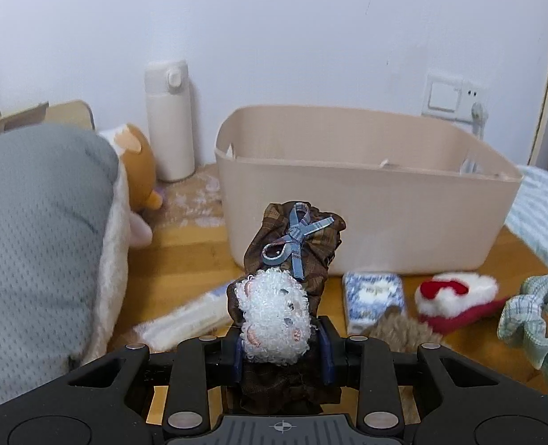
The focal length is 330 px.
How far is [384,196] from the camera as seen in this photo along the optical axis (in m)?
0.25

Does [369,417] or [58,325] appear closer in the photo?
[369,417]

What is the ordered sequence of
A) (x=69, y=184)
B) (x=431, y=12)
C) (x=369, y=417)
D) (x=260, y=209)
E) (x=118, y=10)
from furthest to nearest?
1. (x=431, y=12)
2. (x=118, y=10)
3. (x=260, y=209)
4. (x=69, y=184)
5. (x=369, y=417)

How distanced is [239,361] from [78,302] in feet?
0.44

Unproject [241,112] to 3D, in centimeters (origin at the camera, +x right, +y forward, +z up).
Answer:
(-4.0, 38.7, 13.3)

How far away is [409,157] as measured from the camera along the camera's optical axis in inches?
17.05

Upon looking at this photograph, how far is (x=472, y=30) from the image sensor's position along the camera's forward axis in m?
0.49

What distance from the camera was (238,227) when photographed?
280mm

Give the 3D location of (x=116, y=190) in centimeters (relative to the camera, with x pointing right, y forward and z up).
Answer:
(-13.3, 26.0, 2.9)

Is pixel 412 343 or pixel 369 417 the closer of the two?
pixel 369 417

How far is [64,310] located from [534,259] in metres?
0.50

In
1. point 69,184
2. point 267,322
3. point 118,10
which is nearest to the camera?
point 267,322

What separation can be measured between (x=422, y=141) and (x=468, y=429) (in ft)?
1.42

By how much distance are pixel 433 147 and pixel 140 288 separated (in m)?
0.40

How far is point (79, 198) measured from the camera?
0.21 meters

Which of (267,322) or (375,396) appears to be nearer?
(375,396)

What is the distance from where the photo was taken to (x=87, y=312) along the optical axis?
0.18m

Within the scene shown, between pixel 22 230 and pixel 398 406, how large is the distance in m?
0.23

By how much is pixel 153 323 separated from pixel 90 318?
0.06 m

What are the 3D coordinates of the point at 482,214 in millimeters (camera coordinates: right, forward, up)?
(187, 258, 11)

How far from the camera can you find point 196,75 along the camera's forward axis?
472mm

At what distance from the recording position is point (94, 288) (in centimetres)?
19.8

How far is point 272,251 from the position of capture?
16.3cm
